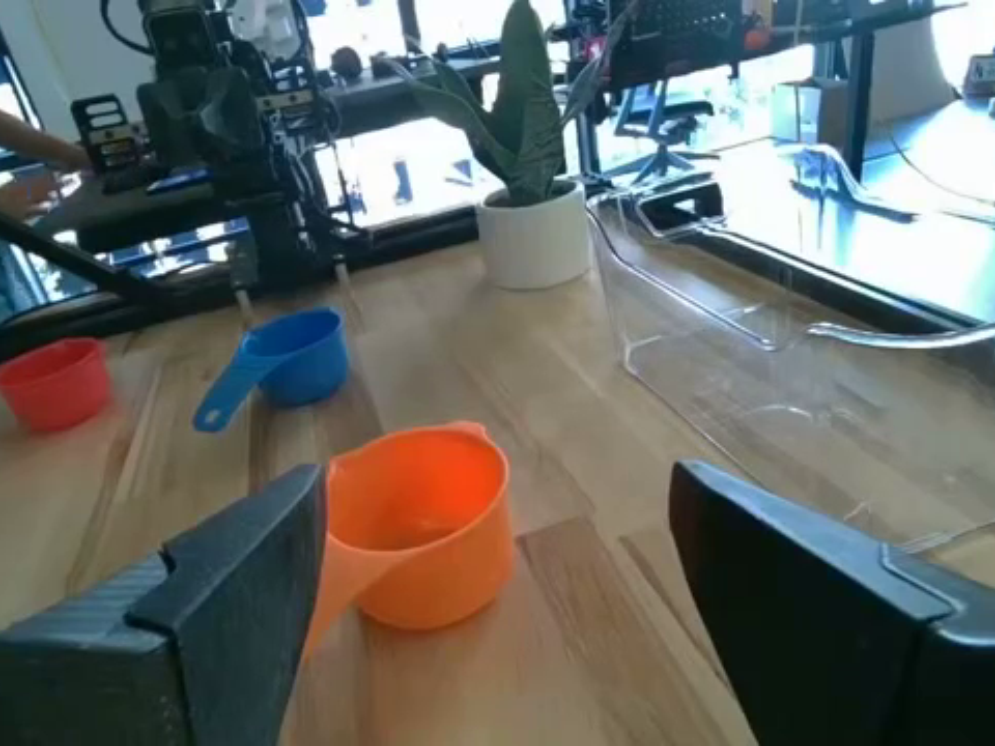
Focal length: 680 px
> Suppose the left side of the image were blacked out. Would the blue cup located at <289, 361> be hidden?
yes
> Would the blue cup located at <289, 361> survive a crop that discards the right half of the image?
yes
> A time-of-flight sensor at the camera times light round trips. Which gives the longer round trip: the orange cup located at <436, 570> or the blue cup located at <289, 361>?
the blue cup
